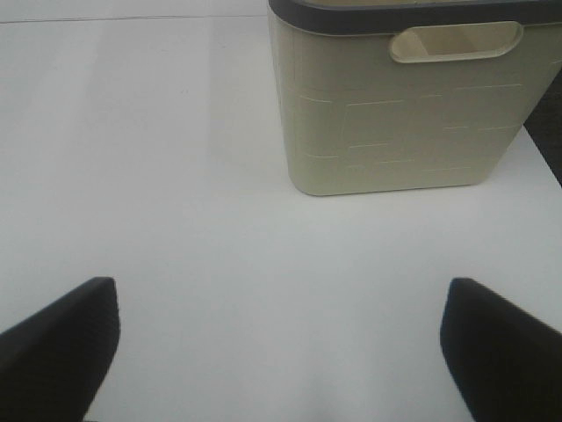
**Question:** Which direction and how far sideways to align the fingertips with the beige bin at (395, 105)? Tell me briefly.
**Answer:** About 9.7 cm right, I think.

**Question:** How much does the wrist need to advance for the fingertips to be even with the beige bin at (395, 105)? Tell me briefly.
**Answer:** Still 25.1 cm.

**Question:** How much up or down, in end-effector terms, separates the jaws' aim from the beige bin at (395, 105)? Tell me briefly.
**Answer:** Estimate: 1.4 cm up.

